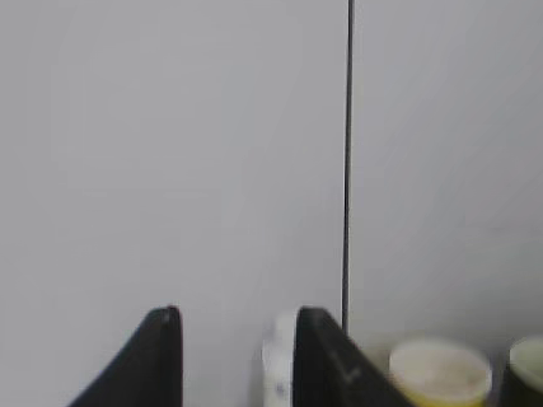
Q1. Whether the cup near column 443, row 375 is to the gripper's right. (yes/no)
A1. Yes.

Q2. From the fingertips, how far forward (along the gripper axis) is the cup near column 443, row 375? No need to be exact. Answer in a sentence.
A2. The cup near column 443, row 375 lies ahead of the gripper tips, along the gripper axis, by 12 in.

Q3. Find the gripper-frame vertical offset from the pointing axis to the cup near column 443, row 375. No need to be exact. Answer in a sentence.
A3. The gripper's vertical error to the cup near column 443, row 375, expressed in its own frame, is 9 in down.

